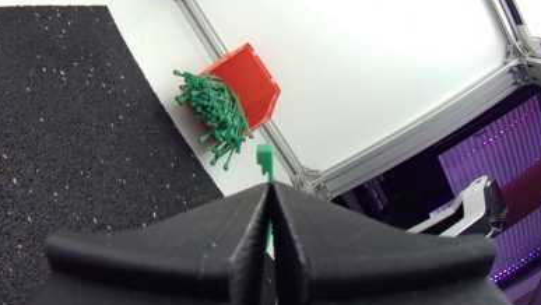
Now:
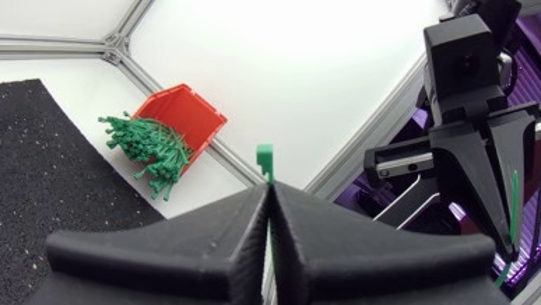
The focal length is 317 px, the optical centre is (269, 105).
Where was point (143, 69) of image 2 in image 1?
[202, 11]
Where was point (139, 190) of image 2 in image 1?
[196, 152]
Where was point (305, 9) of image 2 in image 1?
[382, 6]
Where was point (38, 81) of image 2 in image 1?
[105, 9]
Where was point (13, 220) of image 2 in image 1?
[80, 182]
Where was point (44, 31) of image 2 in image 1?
out of view
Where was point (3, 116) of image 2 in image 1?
[68, 49]
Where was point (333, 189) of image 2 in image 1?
[353, 179]
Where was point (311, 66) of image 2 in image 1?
[370, 61]
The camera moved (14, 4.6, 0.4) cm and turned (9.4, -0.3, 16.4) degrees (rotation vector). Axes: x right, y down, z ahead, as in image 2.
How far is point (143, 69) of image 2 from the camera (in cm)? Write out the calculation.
Same point in image 1: (202, 11)
Lens distortion: too large to triangulate
Estimated depth ≈ 88.0 cm
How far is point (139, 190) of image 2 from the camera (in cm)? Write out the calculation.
Same point in image 1: (196, 152)
Lens distortion: too large to triangulate
Estimated depth ≈ 50.4 cm
